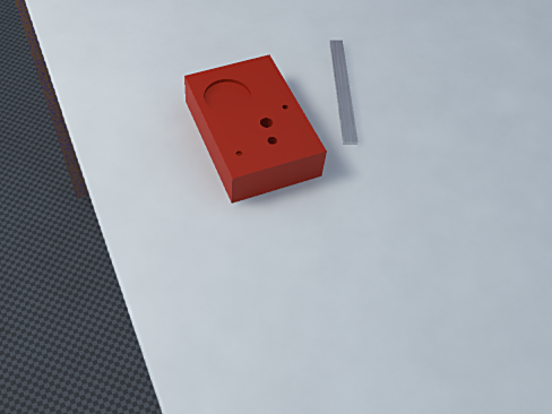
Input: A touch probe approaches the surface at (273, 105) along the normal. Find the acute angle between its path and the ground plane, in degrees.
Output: 90
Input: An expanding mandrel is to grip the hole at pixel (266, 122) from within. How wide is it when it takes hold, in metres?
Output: 0.01
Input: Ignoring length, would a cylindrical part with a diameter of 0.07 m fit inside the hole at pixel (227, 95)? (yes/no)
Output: No
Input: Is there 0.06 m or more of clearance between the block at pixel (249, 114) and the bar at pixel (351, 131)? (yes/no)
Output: No
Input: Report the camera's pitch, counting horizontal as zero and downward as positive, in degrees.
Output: 56
